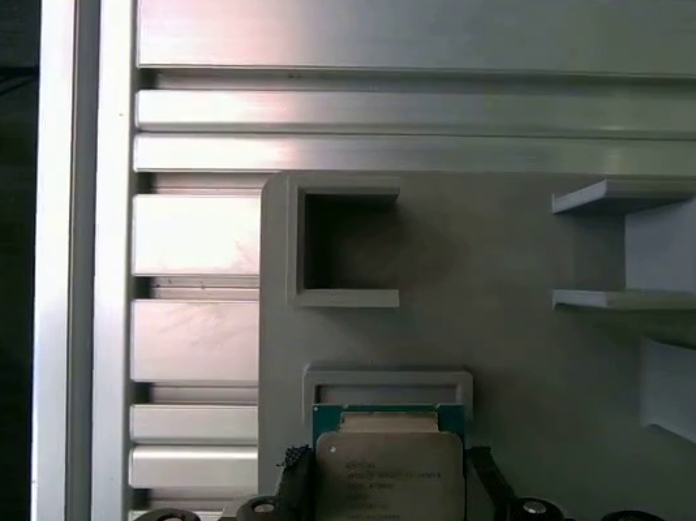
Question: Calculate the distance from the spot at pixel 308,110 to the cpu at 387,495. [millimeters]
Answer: 137 mm

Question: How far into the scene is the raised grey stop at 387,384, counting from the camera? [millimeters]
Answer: 178 mm

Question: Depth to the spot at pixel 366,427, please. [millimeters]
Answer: 150 mm

